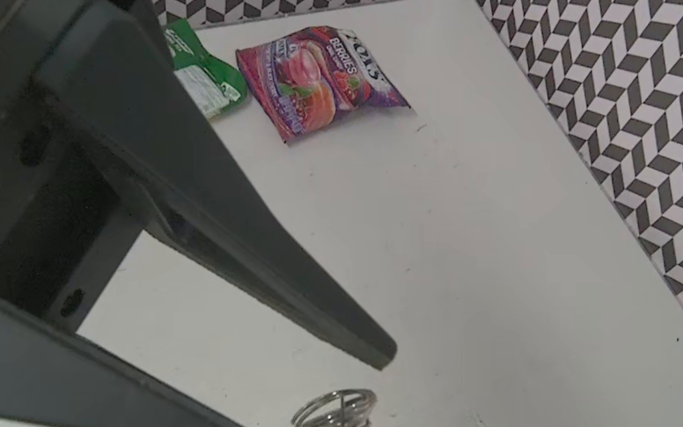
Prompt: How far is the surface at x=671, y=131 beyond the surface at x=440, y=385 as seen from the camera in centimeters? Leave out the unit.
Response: 8.9

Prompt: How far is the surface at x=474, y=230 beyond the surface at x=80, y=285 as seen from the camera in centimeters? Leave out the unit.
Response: 50.5

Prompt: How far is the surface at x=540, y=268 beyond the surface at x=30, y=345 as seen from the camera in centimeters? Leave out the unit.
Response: 54.0

